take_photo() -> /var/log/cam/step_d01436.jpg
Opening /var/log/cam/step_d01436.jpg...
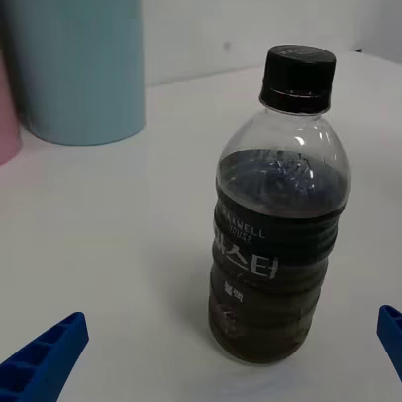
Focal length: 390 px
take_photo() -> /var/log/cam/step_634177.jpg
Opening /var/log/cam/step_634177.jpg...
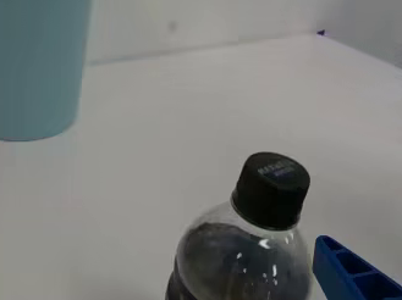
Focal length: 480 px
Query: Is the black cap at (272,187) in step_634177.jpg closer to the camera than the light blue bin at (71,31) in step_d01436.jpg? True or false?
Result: true
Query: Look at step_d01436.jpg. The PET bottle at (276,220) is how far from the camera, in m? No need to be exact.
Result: 0.18 meters
